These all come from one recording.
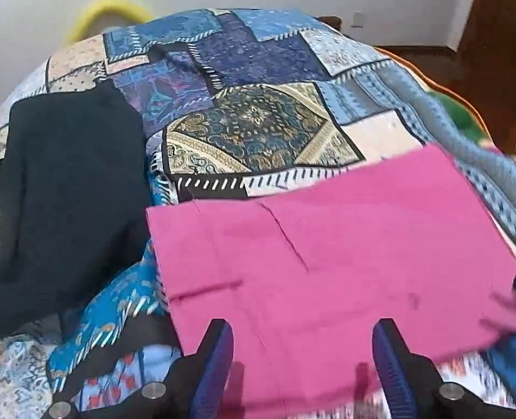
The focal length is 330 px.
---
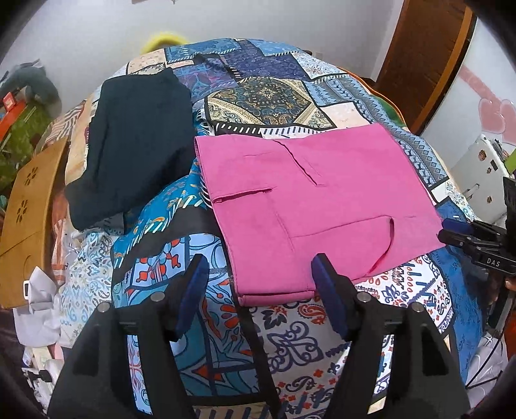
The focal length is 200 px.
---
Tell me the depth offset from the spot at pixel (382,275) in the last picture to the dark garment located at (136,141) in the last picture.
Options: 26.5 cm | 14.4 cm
14.4 cm
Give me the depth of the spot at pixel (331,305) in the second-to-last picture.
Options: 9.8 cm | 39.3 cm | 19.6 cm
19.6 cm
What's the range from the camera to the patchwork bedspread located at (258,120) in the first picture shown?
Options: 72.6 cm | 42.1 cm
42.1 cm
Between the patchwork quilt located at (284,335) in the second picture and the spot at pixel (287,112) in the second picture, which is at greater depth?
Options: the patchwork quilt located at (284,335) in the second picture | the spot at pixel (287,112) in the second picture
the spot at pixel (287,112) in the second picture
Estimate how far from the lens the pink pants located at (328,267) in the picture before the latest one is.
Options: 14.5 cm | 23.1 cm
23.1 cm
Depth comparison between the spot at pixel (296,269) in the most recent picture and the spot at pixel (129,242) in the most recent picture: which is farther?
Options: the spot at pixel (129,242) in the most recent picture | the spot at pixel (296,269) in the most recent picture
the spot at pixel (129,242) in the most recent picture
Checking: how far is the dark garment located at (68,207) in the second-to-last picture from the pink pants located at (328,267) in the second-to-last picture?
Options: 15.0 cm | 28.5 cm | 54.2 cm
28.5 cm
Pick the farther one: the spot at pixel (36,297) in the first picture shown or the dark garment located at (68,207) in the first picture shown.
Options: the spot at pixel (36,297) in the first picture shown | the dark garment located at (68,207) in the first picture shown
the dark garment located at (68,207) in the first picture shown
